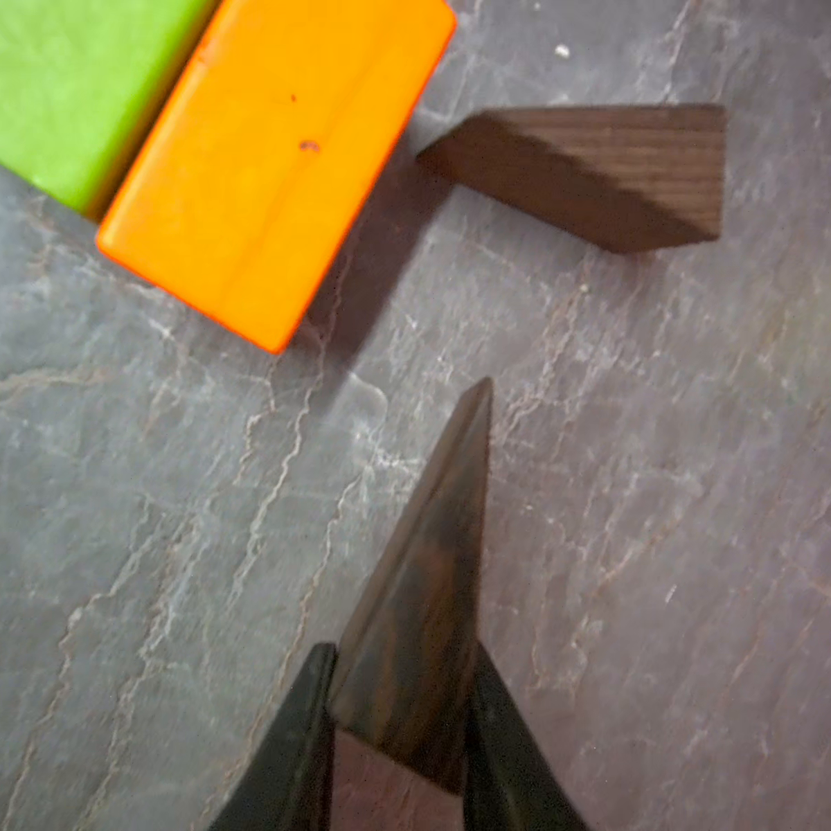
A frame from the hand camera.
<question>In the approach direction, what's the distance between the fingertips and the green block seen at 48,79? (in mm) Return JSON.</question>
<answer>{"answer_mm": 9}</answer>
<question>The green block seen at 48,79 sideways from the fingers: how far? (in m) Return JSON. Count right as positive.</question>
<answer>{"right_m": -0.045}</answer>
